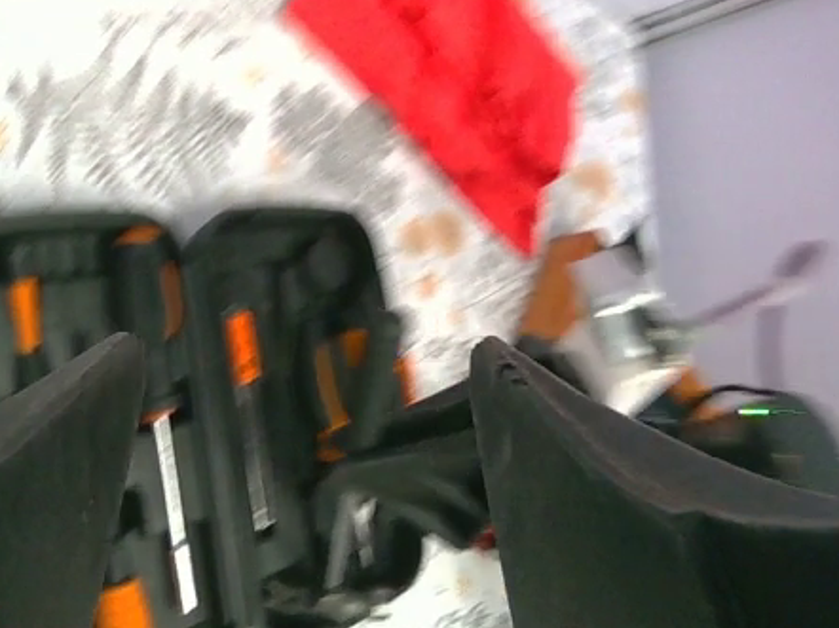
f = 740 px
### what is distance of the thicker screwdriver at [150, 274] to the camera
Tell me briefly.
About 381 millimetres.

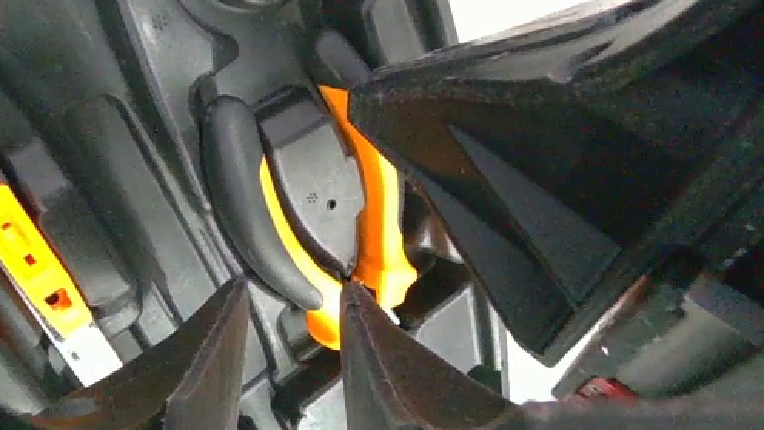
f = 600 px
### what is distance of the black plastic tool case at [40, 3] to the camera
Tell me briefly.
About 130 millimetres.

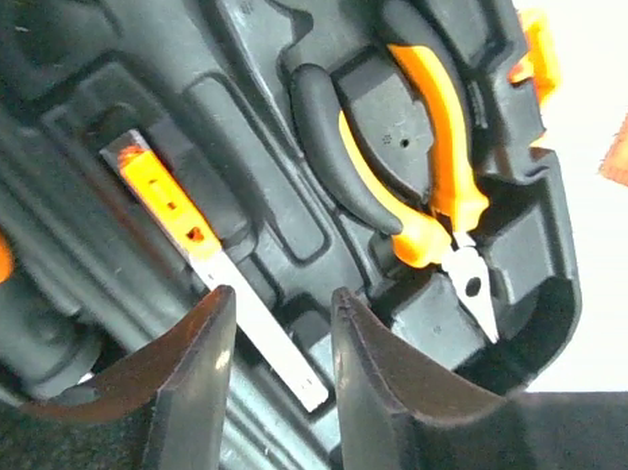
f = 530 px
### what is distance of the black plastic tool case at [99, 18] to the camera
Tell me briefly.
About 147 millimetres.

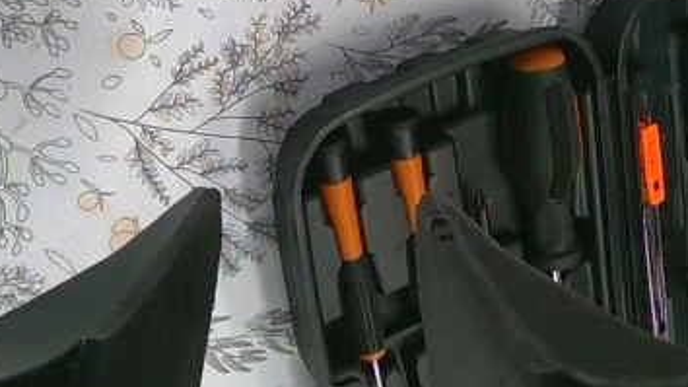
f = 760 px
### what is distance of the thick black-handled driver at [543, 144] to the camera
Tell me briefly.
About 298 millimetres.

